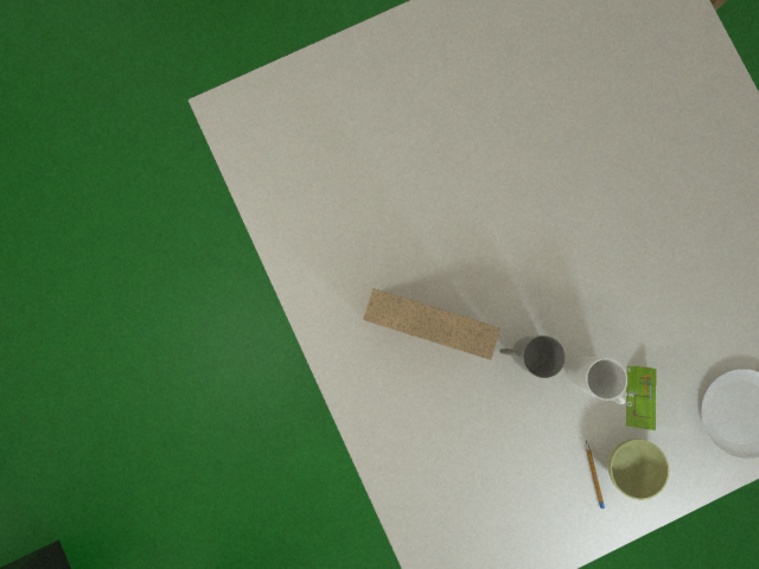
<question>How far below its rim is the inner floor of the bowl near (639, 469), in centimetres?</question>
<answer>4.6</answer>
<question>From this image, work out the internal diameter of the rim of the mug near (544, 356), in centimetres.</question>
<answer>7.6</answer>
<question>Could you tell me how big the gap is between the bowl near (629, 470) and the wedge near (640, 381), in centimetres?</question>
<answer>2.7</answer>
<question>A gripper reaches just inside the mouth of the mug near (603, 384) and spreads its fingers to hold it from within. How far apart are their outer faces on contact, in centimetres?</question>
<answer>7.1</answer>
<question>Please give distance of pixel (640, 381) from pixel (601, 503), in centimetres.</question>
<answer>25.3</answer>
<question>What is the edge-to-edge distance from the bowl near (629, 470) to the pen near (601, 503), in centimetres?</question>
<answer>2.5</answer>
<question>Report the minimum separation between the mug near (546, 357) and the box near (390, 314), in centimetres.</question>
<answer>3.5</answer>
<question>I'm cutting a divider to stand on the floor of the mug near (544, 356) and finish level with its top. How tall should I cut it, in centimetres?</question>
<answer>7.9</answer>
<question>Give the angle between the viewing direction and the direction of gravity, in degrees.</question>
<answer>4</answer>
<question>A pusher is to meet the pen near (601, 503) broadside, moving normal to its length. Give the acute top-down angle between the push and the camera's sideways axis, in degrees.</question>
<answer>17</answer>
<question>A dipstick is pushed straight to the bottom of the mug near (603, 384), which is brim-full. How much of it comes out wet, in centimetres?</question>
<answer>9.0</answer>
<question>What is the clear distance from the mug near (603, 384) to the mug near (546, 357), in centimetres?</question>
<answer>4.0</answer>
